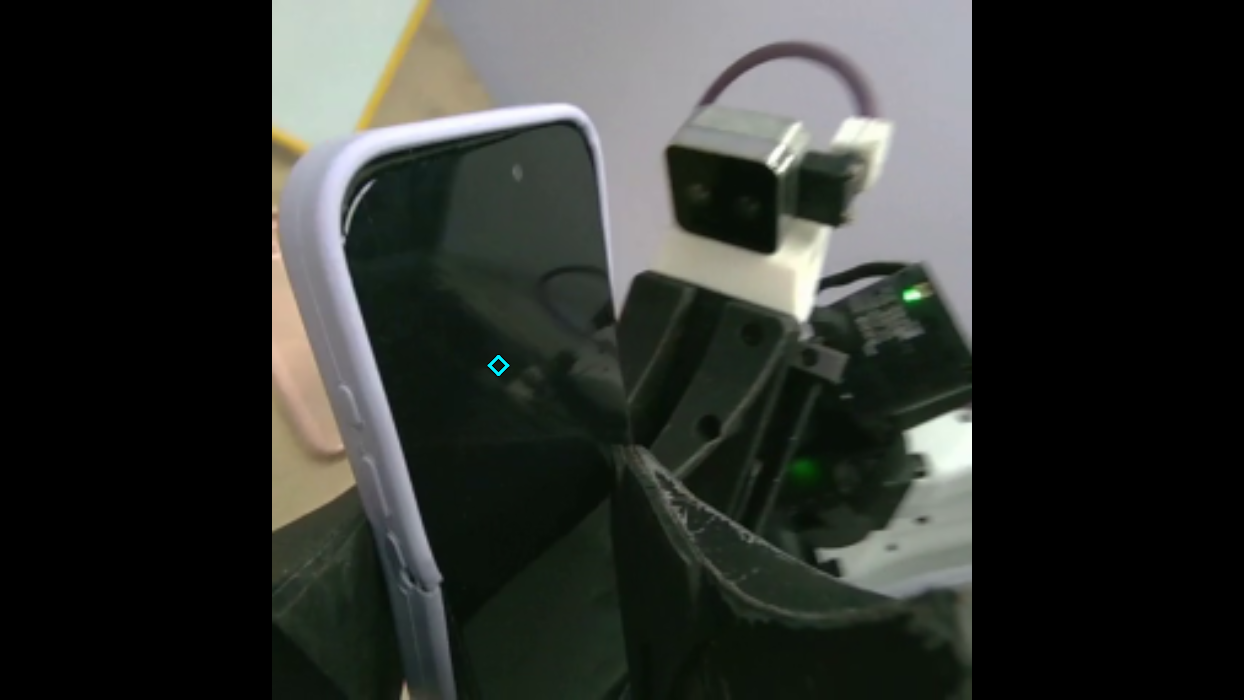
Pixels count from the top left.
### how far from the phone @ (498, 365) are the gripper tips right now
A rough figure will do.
About 0.04 m.

